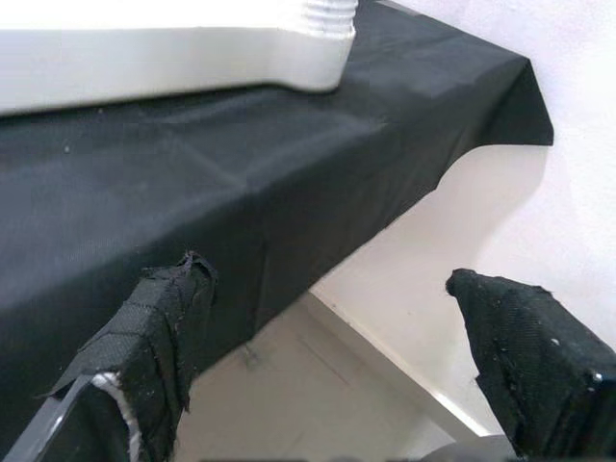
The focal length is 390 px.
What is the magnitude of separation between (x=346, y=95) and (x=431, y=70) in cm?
13.8

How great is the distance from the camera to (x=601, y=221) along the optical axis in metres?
0.533

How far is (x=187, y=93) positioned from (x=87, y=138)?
7.1 centimetres

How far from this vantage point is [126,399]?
65 millimetres

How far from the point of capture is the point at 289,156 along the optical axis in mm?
212

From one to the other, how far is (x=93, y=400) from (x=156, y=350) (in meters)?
0.013

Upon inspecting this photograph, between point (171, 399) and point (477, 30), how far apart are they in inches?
22.78

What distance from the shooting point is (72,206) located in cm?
15.0

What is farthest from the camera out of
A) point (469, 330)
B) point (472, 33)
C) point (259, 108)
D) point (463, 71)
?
point (472, 33)

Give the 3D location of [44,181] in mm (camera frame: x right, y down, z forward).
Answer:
(-107, -21, 157)

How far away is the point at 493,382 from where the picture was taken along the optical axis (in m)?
0.088

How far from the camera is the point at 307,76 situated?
0.265 m

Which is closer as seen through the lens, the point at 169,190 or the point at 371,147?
the point at 169,190

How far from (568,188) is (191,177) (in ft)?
1.761

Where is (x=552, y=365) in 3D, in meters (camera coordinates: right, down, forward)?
(0.042, 0.023, 0.070)

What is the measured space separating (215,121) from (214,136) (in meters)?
0.016

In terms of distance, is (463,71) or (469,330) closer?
(469,330)

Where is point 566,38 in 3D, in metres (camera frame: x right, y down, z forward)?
(0.296, -0.230, 0.460)

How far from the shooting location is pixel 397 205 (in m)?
0.339

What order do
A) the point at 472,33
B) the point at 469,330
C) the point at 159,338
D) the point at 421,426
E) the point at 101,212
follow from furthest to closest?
the point at 421,426
the point at 472,33
the point at 101,212
the point at 469,330
the point at 159,338

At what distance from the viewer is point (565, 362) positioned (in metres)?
0.067

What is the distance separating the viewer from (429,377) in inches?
36.94

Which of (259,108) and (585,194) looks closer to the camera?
(259,108)
